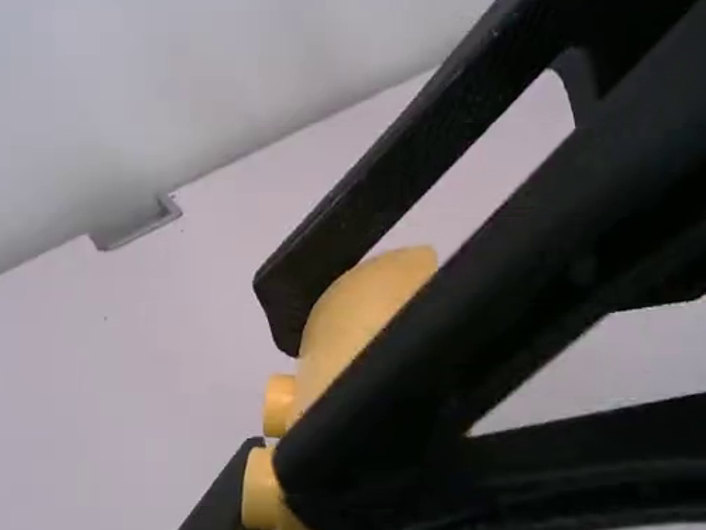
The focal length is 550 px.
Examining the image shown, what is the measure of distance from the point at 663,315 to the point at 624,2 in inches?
12.10

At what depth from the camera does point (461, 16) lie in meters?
0.566

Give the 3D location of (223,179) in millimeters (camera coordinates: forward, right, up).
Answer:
(443, -105, 69)

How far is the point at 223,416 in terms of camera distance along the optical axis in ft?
0.981

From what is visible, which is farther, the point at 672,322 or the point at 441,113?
the point at 672,322

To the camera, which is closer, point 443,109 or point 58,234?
point 443,109

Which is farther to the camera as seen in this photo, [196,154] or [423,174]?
[196,154]

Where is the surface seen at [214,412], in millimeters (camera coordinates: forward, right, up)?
(300, -76, -81)

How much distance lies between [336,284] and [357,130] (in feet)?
1.369

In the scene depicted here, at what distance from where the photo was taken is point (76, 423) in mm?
297

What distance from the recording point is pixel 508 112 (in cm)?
49.8

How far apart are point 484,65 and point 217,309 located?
0.296m

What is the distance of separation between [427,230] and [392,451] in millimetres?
351

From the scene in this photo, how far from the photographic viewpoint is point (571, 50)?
8.3 cm

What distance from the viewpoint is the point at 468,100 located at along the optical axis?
3.18 inches

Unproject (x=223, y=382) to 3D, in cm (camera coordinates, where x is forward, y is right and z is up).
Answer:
(31.3, -7.4, -6.7)

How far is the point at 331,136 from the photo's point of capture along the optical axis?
0.481 metres

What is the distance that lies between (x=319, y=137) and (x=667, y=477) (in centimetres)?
45.0

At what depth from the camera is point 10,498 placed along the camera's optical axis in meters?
0.269

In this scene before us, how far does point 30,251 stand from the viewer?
1.331 feet

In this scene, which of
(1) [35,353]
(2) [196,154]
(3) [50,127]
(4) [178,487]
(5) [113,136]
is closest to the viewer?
(4) [178,487]

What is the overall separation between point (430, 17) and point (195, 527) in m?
0.557

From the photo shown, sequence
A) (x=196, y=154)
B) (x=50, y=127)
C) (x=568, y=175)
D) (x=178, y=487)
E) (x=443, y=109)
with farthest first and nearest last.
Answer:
(x=196, y=154)
(x=50, y=127)
(x=178, y=487)
(x=443, y=109)
(x=568, y=175)
